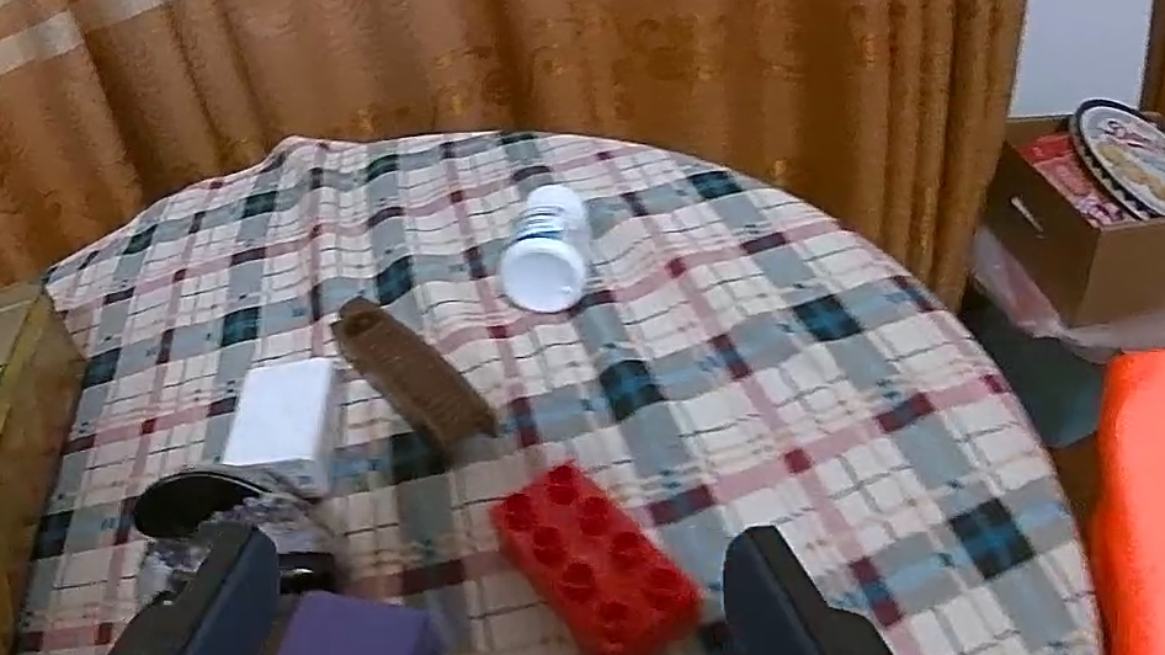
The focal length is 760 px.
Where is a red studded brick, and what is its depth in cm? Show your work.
Pixel: (601, 579)
Opposite edges: (546, 604), (642, 531)
Apparent size = √((642 - 546)² + (604 - 531)²) = 121 px
True size ≈ 3.3 cm
Depth = focal length · true size / apparent size = 760 · 3.3 / 121 = 20.7 cm
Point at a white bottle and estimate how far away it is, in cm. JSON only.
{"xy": [548, 253], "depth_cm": 29.6}
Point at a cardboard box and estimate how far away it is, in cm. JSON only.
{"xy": [1131, 253], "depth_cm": 62.2}
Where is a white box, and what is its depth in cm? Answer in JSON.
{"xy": [281, 413], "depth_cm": 27.0}
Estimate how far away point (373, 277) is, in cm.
36.2
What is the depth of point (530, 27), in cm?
59.7
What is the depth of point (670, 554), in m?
0.213
